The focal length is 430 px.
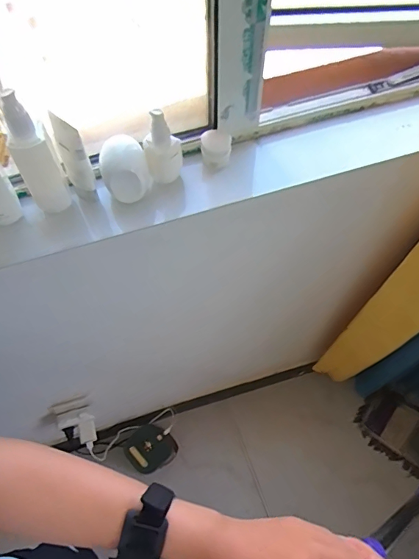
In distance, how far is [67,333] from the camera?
31.84 inches

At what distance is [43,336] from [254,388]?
0.80 m

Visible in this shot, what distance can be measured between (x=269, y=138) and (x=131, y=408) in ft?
2.78

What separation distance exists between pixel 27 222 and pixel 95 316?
270 mm

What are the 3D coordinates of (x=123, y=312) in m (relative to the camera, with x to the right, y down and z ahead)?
(-0.156, 0.062, 0.789)

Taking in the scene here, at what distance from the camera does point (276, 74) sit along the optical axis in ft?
2.42

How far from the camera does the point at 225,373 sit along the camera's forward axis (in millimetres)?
1169

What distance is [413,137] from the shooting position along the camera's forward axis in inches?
29.14

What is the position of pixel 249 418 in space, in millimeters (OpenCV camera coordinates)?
(132, 462, 1396)

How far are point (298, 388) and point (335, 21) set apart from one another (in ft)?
3.43

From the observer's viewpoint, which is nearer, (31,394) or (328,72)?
(328,72)

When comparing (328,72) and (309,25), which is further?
(328,72)

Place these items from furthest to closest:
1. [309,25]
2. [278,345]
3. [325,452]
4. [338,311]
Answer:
[325,452]
[278,345]
[338,311]
[309,25]

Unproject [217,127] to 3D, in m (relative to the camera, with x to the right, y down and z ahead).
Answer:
(0.011, -0.200, 0.595)

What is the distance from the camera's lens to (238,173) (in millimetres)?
680

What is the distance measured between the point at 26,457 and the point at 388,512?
1.24m

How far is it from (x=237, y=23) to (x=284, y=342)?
0.73m

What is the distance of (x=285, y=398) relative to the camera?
140.3 cm

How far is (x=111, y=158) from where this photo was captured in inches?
21.50

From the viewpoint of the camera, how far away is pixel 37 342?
80.7 cm

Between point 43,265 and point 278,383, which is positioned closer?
point 43,265

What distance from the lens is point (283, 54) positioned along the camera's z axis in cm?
70.8

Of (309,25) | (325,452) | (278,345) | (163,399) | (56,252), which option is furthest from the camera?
(325,452)
